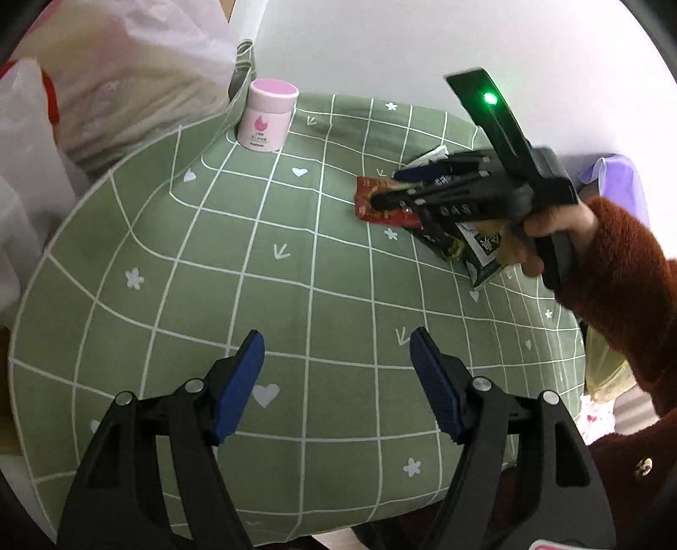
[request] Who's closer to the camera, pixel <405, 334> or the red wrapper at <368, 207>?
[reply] Pixel <405, 334>
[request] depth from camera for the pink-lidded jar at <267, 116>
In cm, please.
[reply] ~20.5 centimeters
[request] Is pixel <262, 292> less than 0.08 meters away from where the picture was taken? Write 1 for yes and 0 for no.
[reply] 0
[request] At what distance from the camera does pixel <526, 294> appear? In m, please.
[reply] ~0.290 meters
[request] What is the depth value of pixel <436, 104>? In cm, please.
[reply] ~27.7 centimeters
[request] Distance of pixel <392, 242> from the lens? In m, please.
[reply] ~0.234 meters
